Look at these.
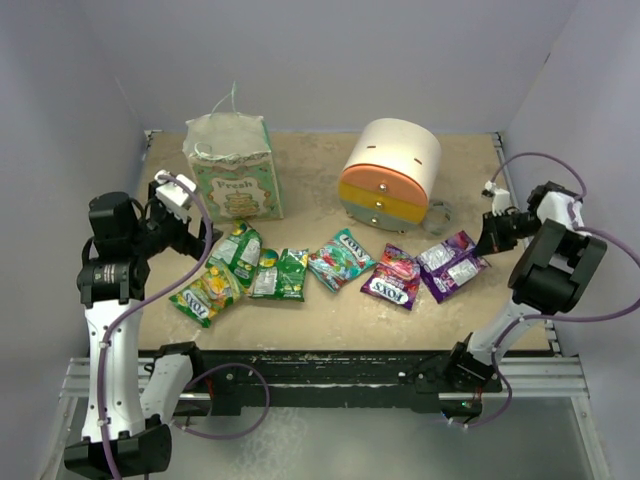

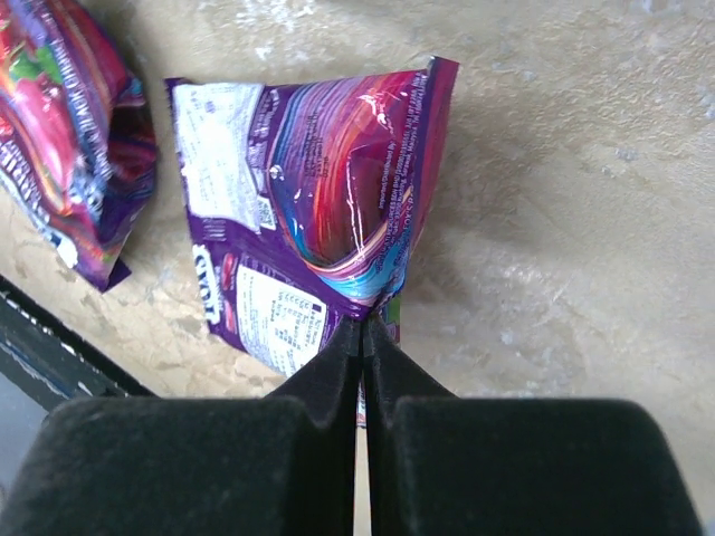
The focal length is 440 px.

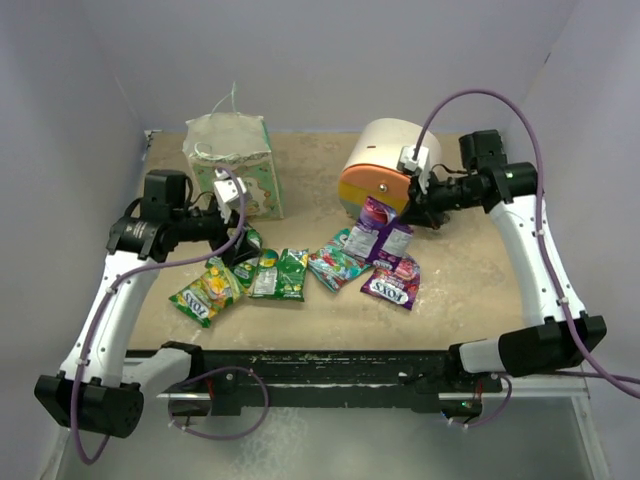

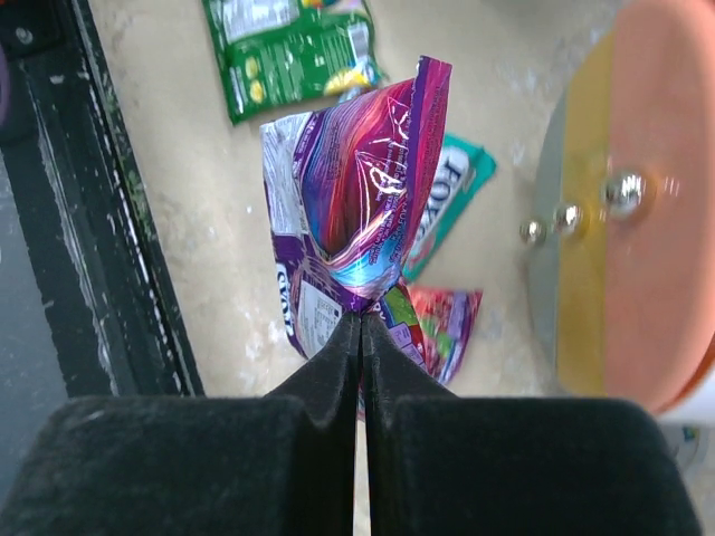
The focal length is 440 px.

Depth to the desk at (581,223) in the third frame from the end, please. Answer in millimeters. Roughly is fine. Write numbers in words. one hundred sixty-one millimetres
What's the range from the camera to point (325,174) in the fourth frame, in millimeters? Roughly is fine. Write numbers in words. one hundred fifty-four millimetres
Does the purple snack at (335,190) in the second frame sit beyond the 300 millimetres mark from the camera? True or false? false
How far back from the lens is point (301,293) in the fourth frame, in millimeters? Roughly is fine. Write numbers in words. one hundred eighty-six millimetres
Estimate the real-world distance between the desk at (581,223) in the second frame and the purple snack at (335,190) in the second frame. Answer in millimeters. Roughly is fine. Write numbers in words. ninety-three millimetres
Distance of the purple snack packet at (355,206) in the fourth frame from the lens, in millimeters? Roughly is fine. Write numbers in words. one hundred thirty-nine millimetres
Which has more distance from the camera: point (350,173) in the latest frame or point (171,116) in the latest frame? point (171,116) in the latest frame
